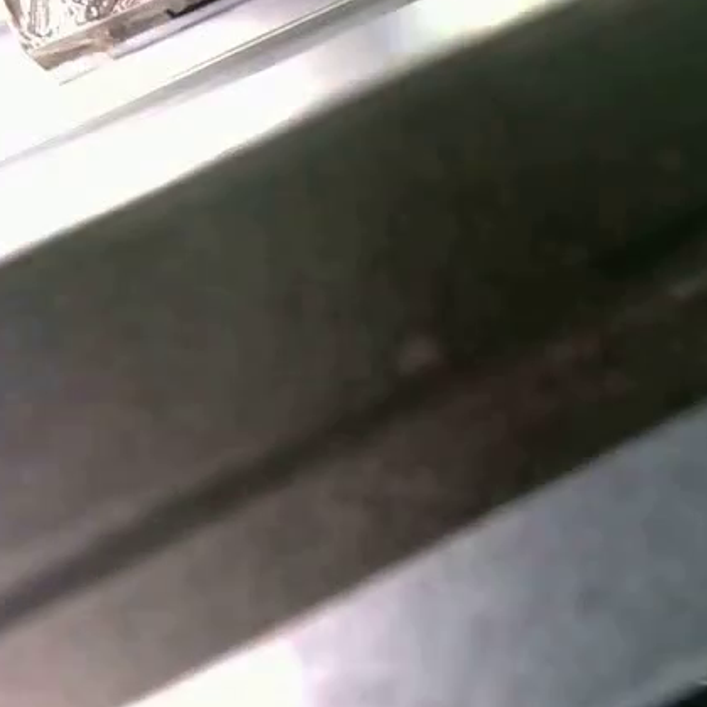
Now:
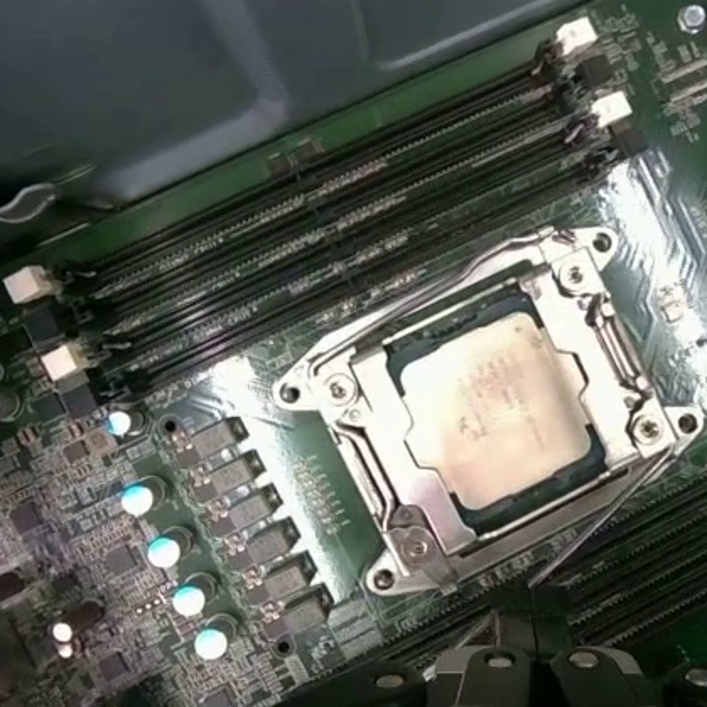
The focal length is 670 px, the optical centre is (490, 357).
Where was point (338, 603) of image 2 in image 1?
out of view
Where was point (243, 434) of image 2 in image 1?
out of view
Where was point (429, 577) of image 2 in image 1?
out of view
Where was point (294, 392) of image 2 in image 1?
out of view
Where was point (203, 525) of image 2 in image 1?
out of view
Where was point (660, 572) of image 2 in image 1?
out of view
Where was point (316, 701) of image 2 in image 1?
on the gripper
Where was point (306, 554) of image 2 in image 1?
out of view
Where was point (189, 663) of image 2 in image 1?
out of view
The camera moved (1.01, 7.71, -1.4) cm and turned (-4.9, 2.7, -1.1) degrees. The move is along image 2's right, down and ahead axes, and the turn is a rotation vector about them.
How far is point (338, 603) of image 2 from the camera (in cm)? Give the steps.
In image 1: out of view, so can't triangulate
Depth by eye ≈ 18.2 cm
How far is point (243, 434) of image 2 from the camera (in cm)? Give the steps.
In image 1: out of view, so can't triangulate
Depth by eye ≈ 17.8 cm
